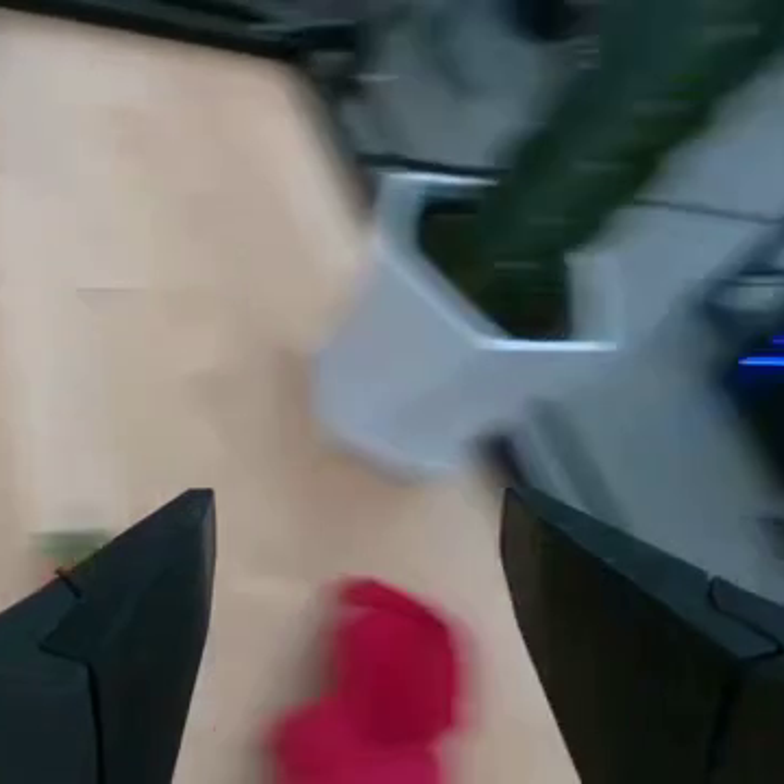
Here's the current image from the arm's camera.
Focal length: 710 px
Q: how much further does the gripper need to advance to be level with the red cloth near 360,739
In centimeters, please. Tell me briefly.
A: Around 13.5 centimetres forward.
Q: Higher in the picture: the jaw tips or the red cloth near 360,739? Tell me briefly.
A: In the picture, the jaw tips appear higher than the red cloth near 360,739.
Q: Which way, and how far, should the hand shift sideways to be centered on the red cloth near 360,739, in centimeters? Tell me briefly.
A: Probably 2.1 centimetres to the right.
